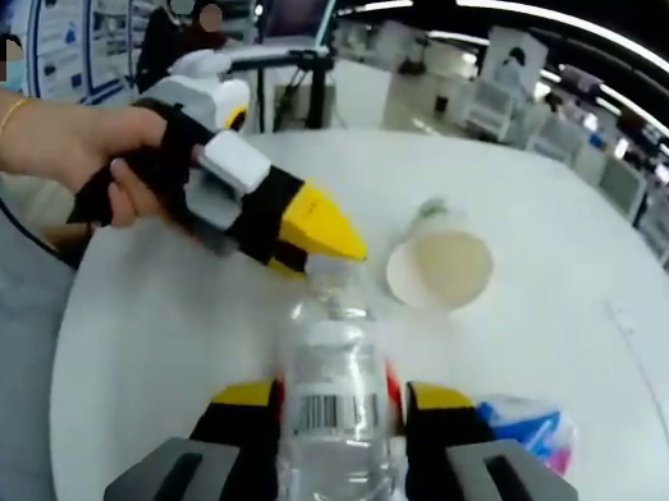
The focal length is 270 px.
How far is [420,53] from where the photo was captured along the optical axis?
3.645 metres

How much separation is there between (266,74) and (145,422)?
60.49 inches

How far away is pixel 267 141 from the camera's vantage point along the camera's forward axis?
395mm

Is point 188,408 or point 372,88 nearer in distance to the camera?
point 188,408

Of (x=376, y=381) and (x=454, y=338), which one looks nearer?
(x=376, y=381)

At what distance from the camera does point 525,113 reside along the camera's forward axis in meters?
1.969

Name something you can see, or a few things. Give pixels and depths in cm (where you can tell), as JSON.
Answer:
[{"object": "round white table", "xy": [160, 348], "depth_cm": 14.5}, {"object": "paper cup", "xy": [439, 267], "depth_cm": 16.5}, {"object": "clear plastic water bottle", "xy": [329, 335]}]

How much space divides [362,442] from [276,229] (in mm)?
97

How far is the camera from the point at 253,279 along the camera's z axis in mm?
197

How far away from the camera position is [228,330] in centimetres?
16.3

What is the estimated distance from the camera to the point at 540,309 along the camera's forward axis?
0.649ft

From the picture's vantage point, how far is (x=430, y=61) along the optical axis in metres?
3.710

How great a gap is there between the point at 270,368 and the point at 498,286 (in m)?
0.203

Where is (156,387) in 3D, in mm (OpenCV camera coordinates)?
(-110, 83, 125)

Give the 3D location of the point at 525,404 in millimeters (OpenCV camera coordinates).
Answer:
(124, 99, 123)

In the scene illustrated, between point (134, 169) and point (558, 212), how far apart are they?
0.565 m

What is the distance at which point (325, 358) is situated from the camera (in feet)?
0.309

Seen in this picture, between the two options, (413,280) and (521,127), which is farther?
(521,127)
